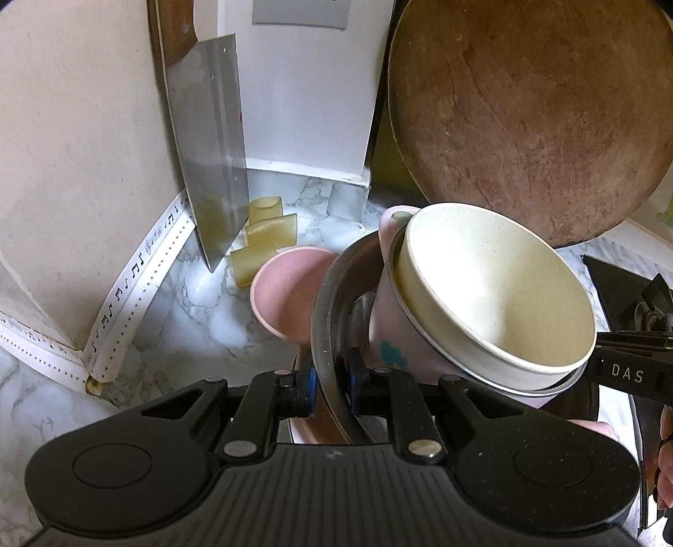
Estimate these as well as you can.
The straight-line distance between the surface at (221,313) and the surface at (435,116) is 0.248 meters.
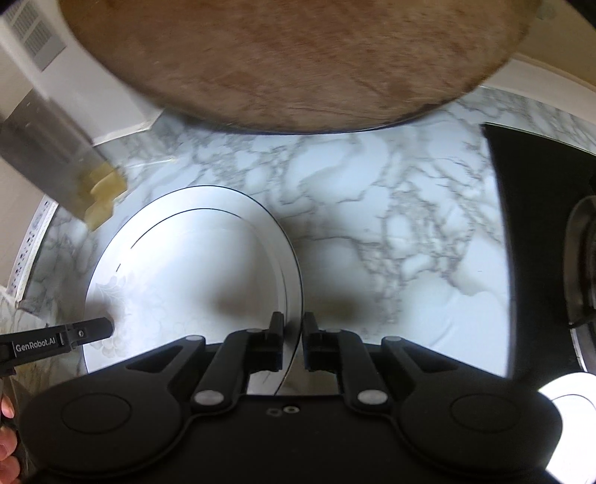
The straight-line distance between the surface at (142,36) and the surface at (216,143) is 0.158 meters.
